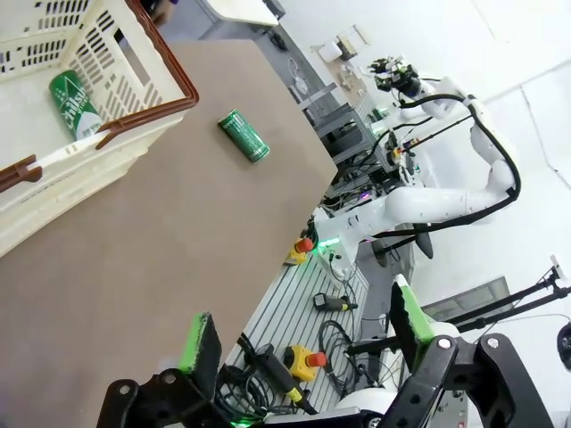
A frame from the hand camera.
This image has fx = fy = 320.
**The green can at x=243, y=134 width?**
Just about 5.3 centimetres.

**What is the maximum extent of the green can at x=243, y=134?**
Looks like 13.0 centimetres.

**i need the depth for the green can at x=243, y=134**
That's 71.9 centimetres.

